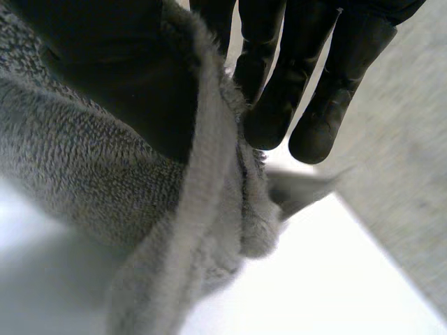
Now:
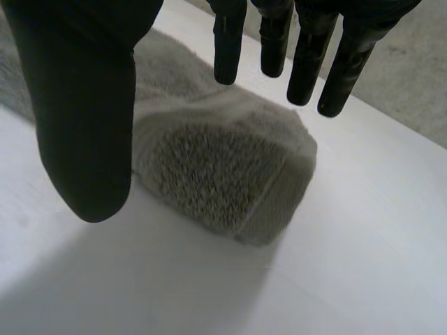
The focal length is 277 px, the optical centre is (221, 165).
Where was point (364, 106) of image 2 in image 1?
[375, 249]
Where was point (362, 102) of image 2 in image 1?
[374, 243]
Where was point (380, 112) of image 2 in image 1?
[391, 260]
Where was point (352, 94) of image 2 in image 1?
[367, 229]
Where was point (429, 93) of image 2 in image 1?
out of view
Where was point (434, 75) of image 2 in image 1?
out of view
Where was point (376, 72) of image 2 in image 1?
[399, 219]
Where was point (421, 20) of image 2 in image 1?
out of view
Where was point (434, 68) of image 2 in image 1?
out of view
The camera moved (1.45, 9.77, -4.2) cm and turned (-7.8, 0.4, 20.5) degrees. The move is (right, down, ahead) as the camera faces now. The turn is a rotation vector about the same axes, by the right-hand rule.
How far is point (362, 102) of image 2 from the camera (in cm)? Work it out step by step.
In image 1: (374, 243)
Lens distortion: small
Corrected for the turn = (374, 243) rotated by (7.8, -0.4, -20.5) degrees = (380, 148)
Parallax in y = 148 - 102 = 46 px
Pixels from centre = 148 - 165 = -17 px
Depth = (focal length * move down - pixels from centre * move ahead) / parallax = (277 * 9.77 - (-17) * (-4.2)) / 46 = (2706.29 - 71.4) / 46 = 2634.89 / 46 = 57.3 cm
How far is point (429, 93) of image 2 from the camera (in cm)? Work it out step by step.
In image 1: out of view, so can't triangulate
Depth by eye: about 52.7 cm
